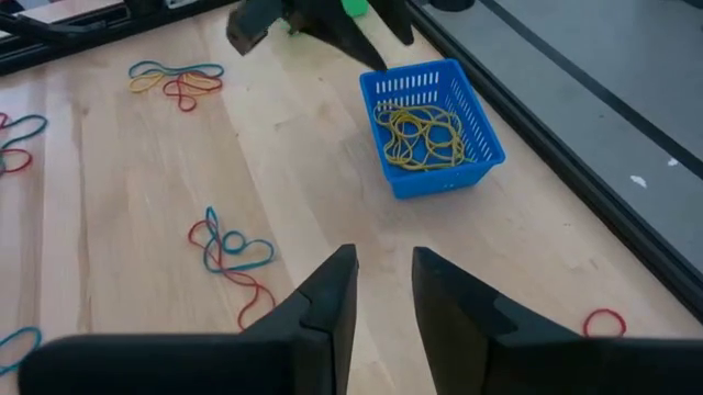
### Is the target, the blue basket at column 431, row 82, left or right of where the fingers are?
Right.

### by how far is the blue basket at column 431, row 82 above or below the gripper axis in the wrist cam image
Up: 38mm.

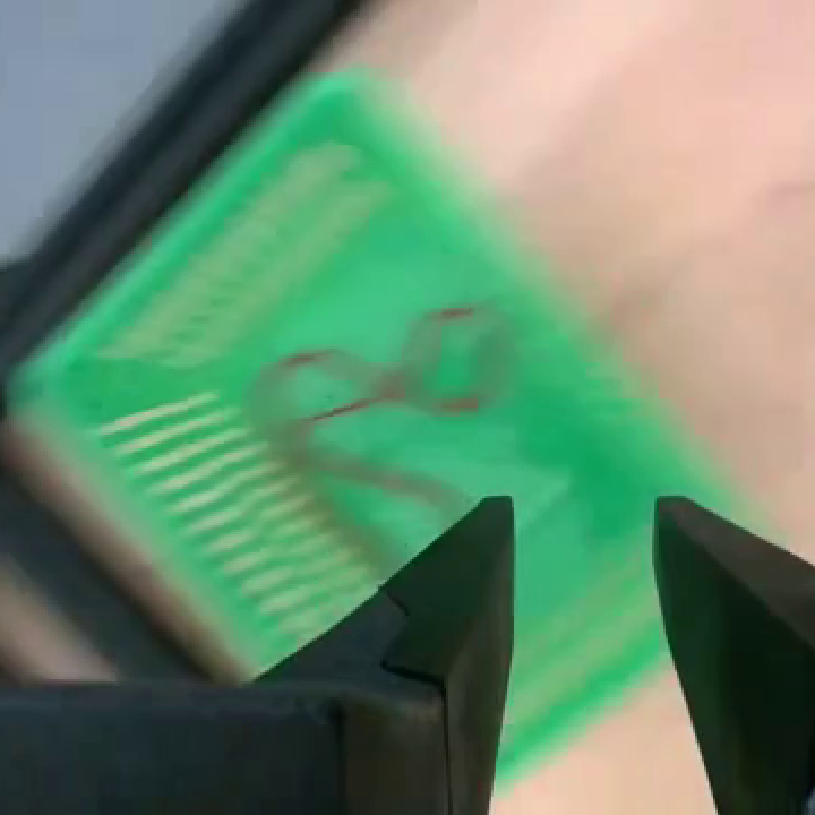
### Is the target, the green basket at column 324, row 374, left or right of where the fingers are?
Left.

